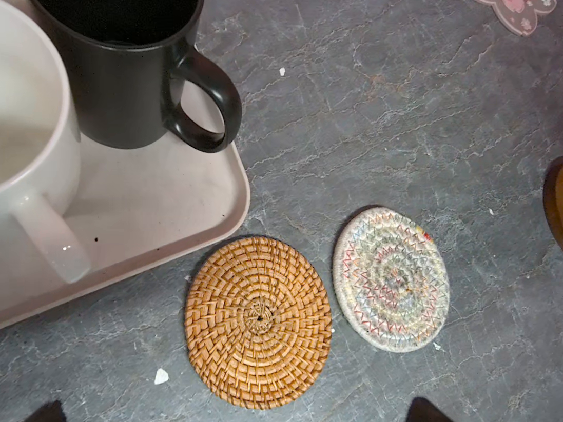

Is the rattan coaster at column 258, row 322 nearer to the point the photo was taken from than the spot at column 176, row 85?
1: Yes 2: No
2
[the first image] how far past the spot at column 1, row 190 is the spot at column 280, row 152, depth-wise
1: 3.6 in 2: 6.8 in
2
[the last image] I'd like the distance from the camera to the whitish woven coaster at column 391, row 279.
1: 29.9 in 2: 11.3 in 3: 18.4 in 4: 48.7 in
2
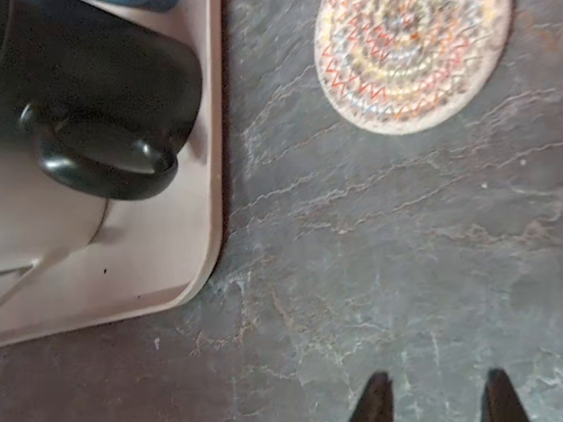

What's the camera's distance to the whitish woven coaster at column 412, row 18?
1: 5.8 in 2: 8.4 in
2
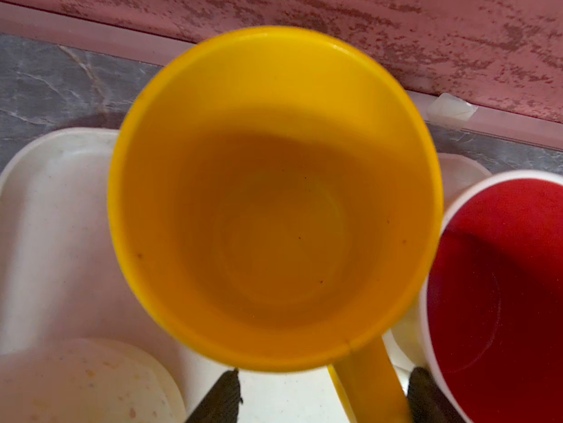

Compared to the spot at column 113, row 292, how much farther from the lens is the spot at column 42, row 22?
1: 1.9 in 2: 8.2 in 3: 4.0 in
1
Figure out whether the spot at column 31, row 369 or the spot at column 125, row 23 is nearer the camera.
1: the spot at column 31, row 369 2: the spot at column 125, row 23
1
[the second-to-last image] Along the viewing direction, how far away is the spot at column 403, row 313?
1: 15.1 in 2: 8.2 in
2
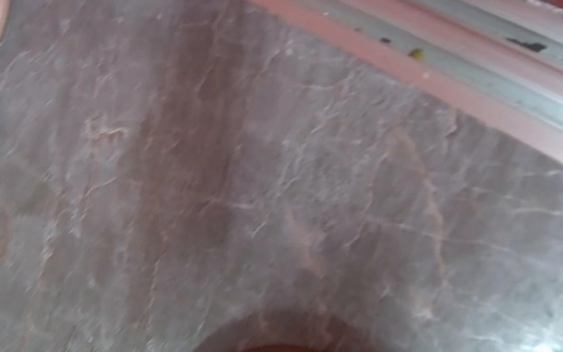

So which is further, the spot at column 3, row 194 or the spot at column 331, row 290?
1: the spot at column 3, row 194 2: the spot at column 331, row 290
1
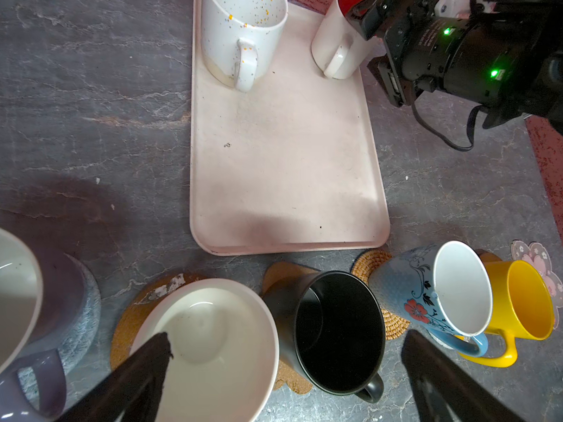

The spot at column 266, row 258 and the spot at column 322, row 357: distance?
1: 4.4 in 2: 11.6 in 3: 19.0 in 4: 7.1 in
1
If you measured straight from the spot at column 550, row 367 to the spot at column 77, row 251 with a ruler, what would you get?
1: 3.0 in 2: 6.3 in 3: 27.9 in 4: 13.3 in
3
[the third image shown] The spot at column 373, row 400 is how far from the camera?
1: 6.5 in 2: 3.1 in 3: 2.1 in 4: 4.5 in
2
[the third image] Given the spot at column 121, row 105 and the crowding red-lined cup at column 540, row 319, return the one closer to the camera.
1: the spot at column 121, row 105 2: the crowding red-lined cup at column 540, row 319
2
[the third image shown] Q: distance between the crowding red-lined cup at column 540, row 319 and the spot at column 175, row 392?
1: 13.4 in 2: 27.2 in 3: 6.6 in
3
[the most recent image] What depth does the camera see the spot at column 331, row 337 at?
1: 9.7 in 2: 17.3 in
1
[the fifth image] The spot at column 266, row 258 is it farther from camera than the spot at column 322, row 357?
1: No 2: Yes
2
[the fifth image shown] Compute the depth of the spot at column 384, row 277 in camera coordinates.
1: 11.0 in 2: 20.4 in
1
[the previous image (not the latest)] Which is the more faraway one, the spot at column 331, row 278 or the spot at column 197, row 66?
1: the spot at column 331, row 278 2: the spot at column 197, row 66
2
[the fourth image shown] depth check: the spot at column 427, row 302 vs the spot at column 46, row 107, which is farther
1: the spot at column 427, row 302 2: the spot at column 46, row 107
2
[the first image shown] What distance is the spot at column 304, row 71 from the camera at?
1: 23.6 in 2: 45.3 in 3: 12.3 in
3
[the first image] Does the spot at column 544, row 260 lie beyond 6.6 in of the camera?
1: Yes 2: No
1
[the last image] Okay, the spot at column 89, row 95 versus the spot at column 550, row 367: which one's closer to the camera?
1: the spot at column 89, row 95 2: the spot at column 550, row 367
1
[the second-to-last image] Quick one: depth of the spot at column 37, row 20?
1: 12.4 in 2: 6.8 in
2
